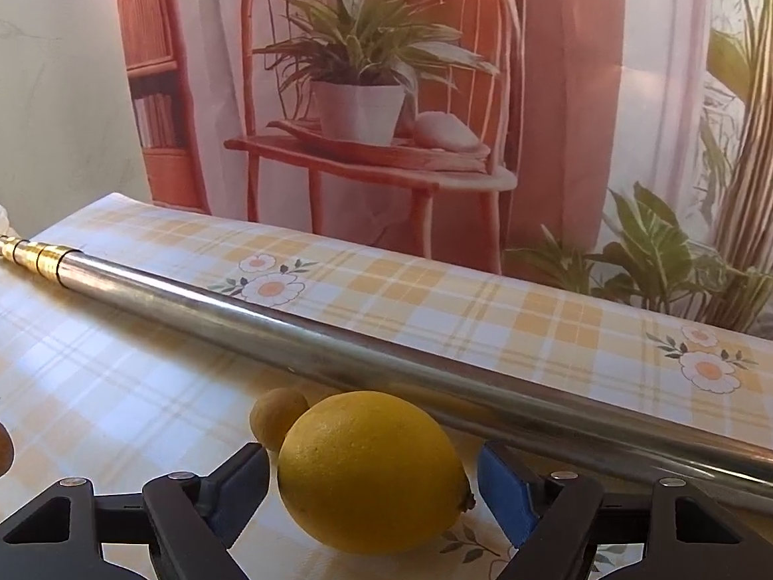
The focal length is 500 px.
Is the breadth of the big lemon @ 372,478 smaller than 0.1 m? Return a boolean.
true

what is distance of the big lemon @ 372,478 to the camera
129 mm

